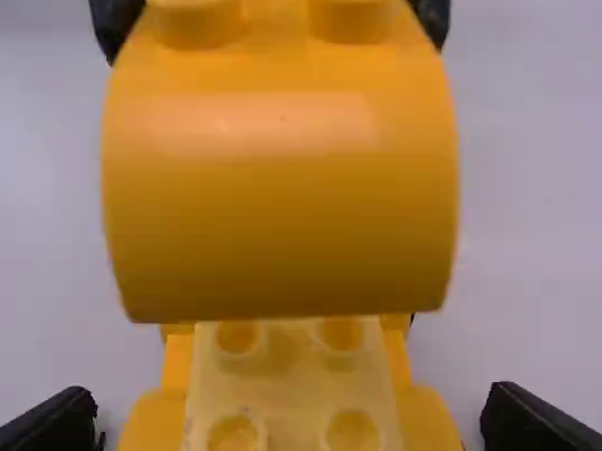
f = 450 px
The distance from the camera to the yellow rounded block seen at (282, 197) is 4.1cm.
The surface at (112, 422) lies at roughly 10.2cm from the camera.
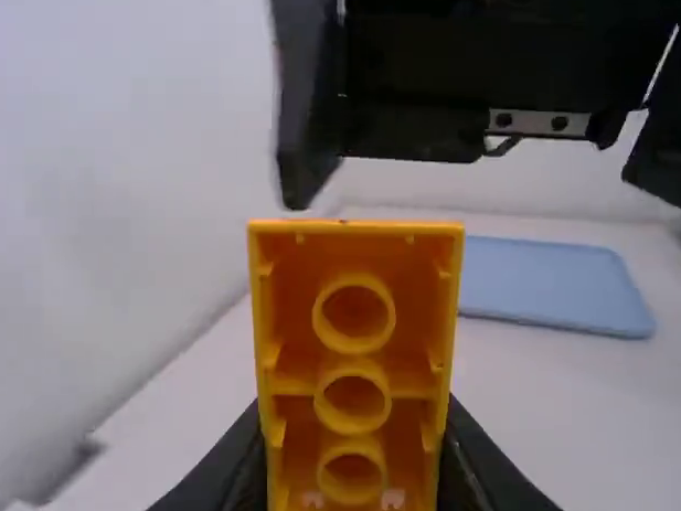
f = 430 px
The distance from the camera to the surface at (203, 72) is 55.5cm.
The surface at (614, 370) lies at roughly 46.6cm from the camera.
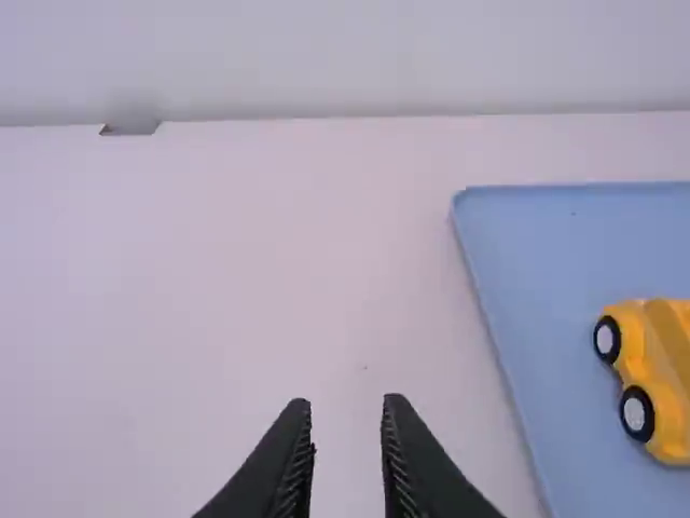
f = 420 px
The distance from the camera to the wheels seen at (637, 412) is 22.5cm.
The surface at (209, 270) lies at roughly 33.2cm from the camera.
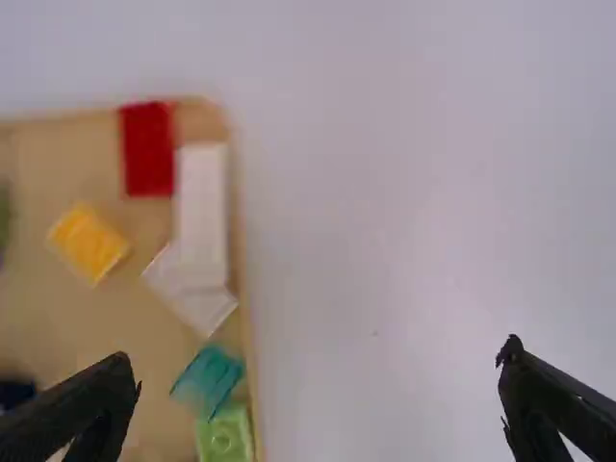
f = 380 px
The distance from the camera to the yellow block seen at (89, 242) is 25.3cm.
The surface at (188, 397) lies at roughly 25.7cm from the camera.
